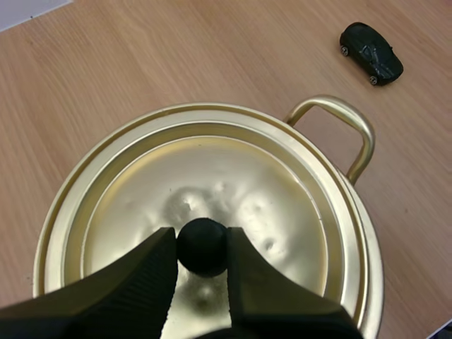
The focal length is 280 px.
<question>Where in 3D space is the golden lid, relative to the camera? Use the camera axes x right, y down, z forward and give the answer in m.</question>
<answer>(-0.011, 0.008, 0.154)</answer>
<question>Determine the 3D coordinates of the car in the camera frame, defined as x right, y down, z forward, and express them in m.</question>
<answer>(0.128, -0.105, 0.249)</answer>
